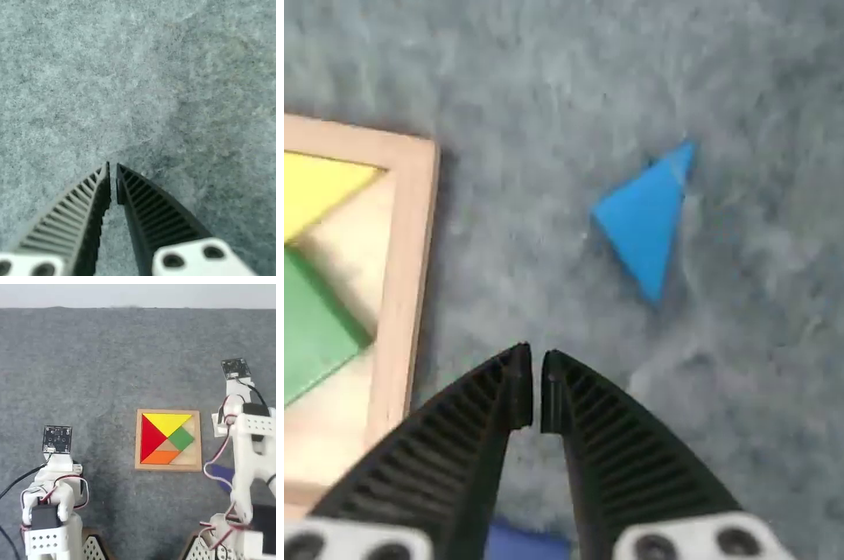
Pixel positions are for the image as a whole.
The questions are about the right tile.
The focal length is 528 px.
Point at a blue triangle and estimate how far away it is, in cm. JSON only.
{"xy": [646, 218], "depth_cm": 15.4}
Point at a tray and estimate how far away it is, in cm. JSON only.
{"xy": [409, 268], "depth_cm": 15.6}
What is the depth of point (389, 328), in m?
0.159
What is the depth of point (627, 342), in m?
0.167
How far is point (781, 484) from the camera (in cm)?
17.5
